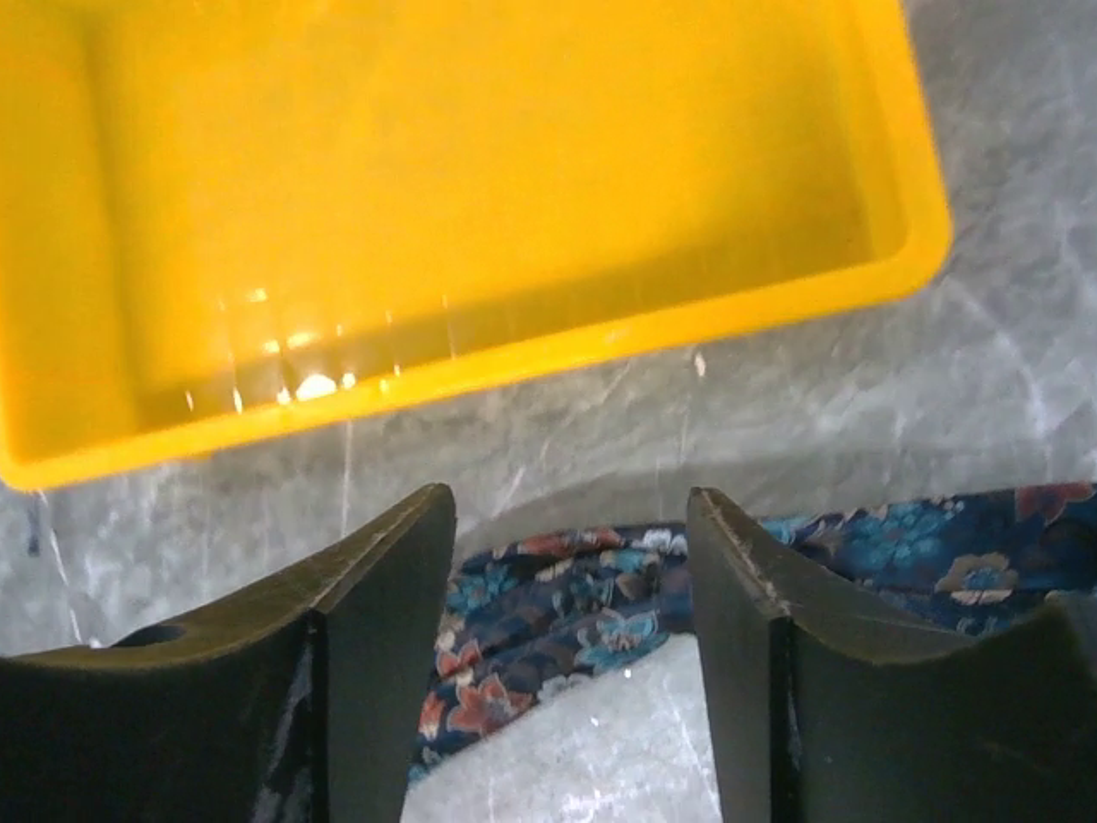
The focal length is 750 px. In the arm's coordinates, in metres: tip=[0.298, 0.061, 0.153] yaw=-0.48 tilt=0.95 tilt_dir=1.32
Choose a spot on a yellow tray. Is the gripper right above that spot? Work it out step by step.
Yellow tray: pixel (335, 210)
Spot straight below the gripper: (696, 471)
Error right in the picture ≈ -0.161 m
Error up in the picture ≈ 0.114 m
Picture right, in the arm's axes = (cos(yaw), sin(yaw)) = (cos(-0.48), sin(-0.48)) = (0.887, -0.462)
Picture up, in the arm's axes = (-sin(yaw), cos(yaw)) = (0.462, 0.887)
Move = error right × picture right + error up × picture up = -0.161 × (0.887, -0.462) + 0.114 × (0.462, 0.887) = (-0.090, 0.175) m
Target = tip + move = (0.298, 0.061) + (-0.090, 0.175) = (0.208, 0.236) m
Length of the move = √((-0.090)² + 0.175²) = 0.197 m
Lined up (within 0.02 m)? 0.197 ≥ 0.02, so no
